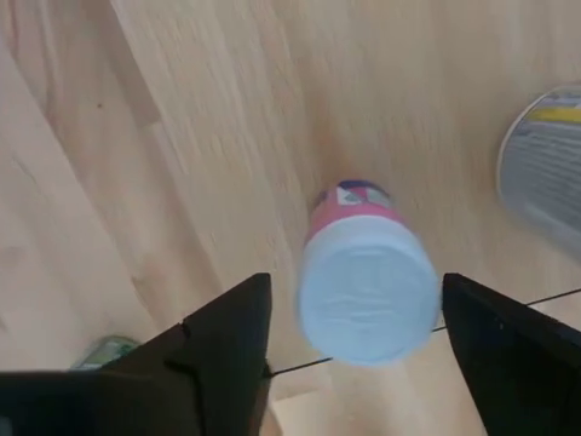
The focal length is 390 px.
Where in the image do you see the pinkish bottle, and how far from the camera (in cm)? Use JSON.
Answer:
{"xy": [369, 291], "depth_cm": 9.8}

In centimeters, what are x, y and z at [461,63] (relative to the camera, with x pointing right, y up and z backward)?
(6.9, 6.2, -15.2)

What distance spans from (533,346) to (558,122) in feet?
0.306

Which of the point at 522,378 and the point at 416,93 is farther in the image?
the point at 416,93

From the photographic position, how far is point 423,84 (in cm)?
15.6

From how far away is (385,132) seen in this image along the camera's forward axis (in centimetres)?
16.3

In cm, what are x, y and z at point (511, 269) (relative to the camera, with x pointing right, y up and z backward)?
(10.4, -2.4, -17.5)

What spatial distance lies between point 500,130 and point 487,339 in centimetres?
11.1

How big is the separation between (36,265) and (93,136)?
92mm

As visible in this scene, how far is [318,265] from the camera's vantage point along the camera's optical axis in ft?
0.320

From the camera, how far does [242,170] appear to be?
0.174m

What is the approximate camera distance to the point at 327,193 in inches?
6.58

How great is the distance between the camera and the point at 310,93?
162mm

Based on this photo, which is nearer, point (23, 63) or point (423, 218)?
point (423, 218)

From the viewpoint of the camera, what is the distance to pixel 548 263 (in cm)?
17.2

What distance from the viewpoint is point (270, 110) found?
166mm

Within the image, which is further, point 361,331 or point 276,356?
point 276,356

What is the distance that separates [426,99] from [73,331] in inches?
9.96
